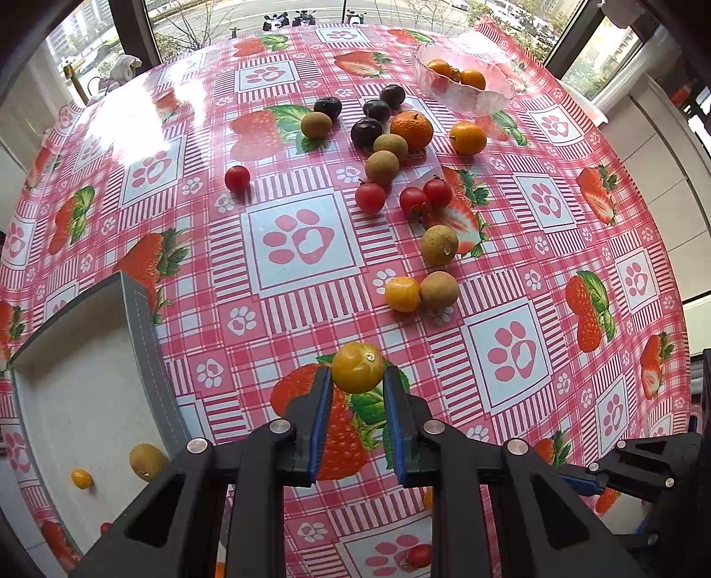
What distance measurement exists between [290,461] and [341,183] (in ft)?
0.624

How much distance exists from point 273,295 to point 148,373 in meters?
0.097

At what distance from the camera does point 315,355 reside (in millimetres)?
165

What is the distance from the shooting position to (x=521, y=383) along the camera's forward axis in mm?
173

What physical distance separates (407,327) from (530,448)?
0.120m

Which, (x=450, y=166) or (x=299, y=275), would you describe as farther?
(x=450, y=166)

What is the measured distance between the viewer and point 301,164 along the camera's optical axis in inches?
7.84

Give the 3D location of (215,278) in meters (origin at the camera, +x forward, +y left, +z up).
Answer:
(0.169, 0.097, 0.017)

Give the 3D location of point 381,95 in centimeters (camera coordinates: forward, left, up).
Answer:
(21.7, -2.4, 20.8)

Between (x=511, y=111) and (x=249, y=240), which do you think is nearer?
(x=249, y=240)

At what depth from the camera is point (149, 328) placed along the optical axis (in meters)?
0.144

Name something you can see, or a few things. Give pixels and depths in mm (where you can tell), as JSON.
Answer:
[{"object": "glass bowl", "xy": [465, 100]}, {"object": "orange", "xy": [411, 129], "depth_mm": 190}, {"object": "brown longan", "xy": [439, 290], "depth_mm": 163}, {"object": "grey-rimmed white tray", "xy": [138, 338], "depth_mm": 127}, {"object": "yellow cherry tomato", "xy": [358, 367], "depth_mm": 112}]

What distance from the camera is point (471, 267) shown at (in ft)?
0.628

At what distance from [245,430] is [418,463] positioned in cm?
12.3

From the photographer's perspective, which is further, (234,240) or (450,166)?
(450,166)

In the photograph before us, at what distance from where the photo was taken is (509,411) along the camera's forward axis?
0.168 metres

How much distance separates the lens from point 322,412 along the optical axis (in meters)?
0.090

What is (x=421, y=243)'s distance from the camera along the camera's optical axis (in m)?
0.179
